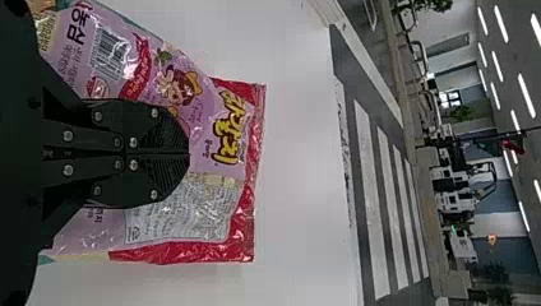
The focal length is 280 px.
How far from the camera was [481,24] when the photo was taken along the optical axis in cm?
998.7

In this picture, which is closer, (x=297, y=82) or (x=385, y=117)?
(x=297, y=82)

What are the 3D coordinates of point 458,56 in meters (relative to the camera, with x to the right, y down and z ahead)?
(8.405, -4.357, 12.563)

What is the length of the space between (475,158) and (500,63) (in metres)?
3.568

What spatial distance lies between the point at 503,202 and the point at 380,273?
39.389ft

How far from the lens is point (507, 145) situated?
206.77 inches

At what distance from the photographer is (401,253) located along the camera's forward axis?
3.850 meters

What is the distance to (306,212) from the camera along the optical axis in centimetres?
41.6

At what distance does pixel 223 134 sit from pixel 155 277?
0.127m

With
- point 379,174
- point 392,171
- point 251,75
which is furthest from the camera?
point 392,171

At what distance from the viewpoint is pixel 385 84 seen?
5489 mm

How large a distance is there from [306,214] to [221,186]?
20.4cm

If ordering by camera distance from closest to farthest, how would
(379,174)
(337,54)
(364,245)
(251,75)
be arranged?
1. (251,75)
2. (364,245)
3. (337,54)
4. (379,174)

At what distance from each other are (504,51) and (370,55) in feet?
19.766

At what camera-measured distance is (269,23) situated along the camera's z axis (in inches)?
17.49

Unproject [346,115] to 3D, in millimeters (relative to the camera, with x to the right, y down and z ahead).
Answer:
(790, -403, 3060)

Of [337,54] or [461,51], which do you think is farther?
[461,51]

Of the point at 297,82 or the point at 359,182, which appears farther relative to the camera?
the point at 359,182

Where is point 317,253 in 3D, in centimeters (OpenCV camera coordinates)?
(6.3, 15.2, 41.4)

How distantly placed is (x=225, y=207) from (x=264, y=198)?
0.099 meters

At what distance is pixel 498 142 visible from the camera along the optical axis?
5.264 m

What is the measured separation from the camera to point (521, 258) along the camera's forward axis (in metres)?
10.813

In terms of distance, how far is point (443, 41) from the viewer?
1217.6cm
